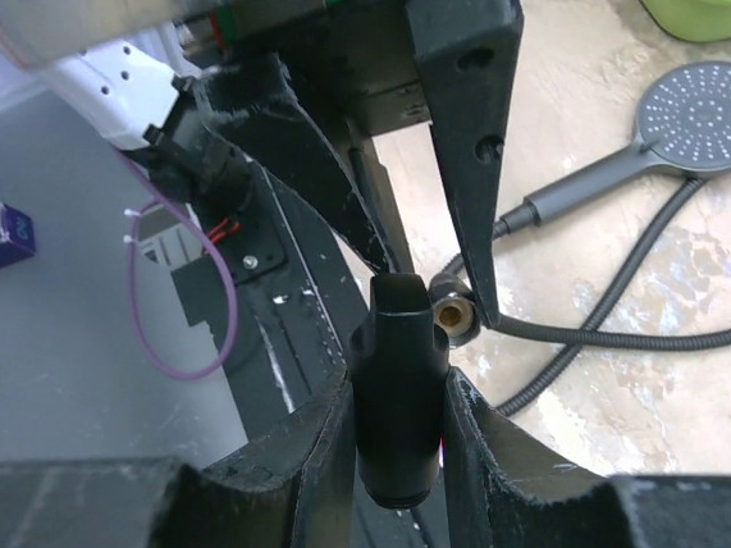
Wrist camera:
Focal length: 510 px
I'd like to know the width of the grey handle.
1.2 inches
